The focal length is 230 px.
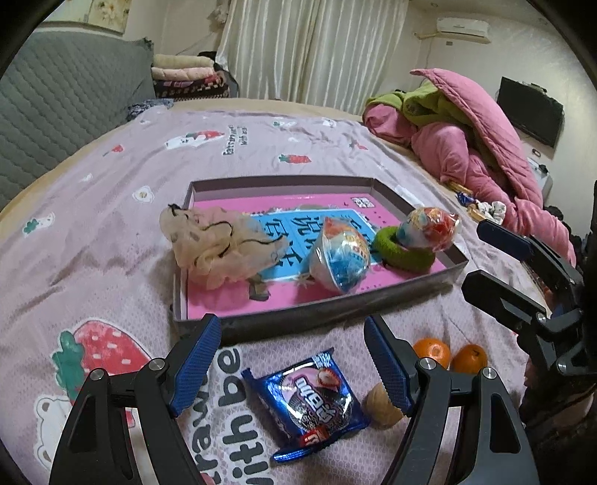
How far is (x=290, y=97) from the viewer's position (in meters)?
2.251

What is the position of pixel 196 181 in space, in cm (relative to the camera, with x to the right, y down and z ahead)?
(-13.6, -10.3, 28.8)

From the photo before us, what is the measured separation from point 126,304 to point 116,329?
0.030 m

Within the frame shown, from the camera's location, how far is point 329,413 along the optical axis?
11.5 cm

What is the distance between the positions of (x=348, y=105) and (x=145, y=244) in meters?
3.068

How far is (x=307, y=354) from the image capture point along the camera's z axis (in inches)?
6.29

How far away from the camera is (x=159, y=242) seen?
8.90 inches

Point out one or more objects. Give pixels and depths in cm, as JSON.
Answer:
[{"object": "snack packet", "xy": [311, 399], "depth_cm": 11.9}]

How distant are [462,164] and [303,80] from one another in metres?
2.449

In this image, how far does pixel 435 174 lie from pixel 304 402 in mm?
760

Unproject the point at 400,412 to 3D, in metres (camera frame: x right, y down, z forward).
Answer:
(0.073, 0.108, 0.119)

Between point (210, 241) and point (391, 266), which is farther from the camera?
point (391, 266)

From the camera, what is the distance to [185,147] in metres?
0.440

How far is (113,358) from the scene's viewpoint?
11.7cm

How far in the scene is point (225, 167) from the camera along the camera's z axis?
394 millimetres

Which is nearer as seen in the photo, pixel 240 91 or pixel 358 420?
pixel 358 420

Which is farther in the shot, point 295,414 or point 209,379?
point 209,379

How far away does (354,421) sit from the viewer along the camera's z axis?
11.4 cm
